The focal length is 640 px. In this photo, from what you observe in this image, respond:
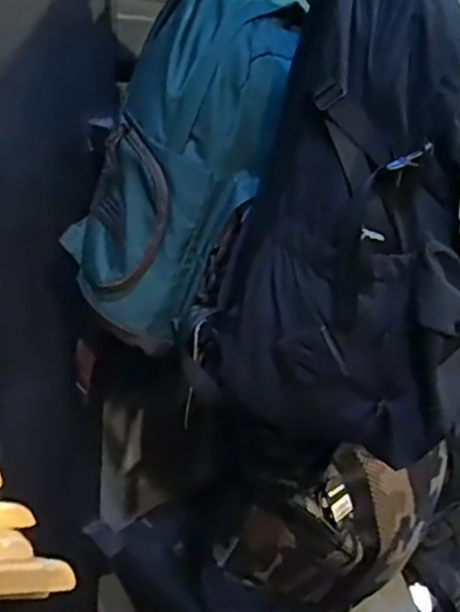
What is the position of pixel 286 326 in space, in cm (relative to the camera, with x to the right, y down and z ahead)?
(5.0, 1.8, 56.7)

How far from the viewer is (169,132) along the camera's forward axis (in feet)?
2.138

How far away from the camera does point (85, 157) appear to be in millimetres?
867

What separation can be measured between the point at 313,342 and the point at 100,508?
75.0 cm

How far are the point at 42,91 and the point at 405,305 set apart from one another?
0.548 m

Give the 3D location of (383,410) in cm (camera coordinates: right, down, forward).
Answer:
(13.0, 8.9, 54.9)

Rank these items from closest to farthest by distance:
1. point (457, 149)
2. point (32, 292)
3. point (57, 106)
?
1. point (457, 149)
2. point (57, 106)
3. point (32, 292)

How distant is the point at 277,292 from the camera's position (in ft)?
1.858

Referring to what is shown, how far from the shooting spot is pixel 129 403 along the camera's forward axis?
1102mm

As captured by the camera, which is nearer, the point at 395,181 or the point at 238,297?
the point at 395,181

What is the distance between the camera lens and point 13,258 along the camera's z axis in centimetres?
86.6

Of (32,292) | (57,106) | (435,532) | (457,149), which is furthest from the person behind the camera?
(435,532)

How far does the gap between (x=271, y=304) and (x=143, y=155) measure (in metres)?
0.224

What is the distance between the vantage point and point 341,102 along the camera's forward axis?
1.621 ft

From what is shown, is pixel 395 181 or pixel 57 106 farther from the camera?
pixel 57 106

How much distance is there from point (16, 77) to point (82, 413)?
52.0cm

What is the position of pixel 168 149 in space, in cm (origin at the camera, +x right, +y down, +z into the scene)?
(-6.3, -16.2, 65.9)

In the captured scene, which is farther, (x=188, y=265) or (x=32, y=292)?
(x=32, y=292)

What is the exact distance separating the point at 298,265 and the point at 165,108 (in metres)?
0.232

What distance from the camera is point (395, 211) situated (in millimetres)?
503

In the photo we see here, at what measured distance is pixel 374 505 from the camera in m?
0.884

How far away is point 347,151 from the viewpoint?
1.631ft

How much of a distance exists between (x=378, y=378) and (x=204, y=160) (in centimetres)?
27.9
